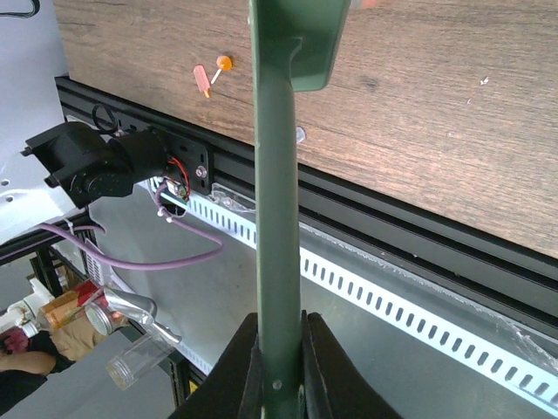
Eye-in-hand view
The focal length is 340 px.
How far does the point at <271, 340> lie from the point of view of this shot, in cm? 7.2 cm
How far does the camera sit from the point at <329, 105>, in cm? 30.0 cm
Report the depth value at the point at <48, 406>. Answer in cm. 280.6 cm
What depth would a depth sensor at the camera report for the point at <337, 303>, in cm? 38.0 cm
closer to camera: the point at <389, 92> or the point at <38, 282>? the point at <389, 92>
Camera-to-point at <21, 77> range, in cm? 56.9 cm
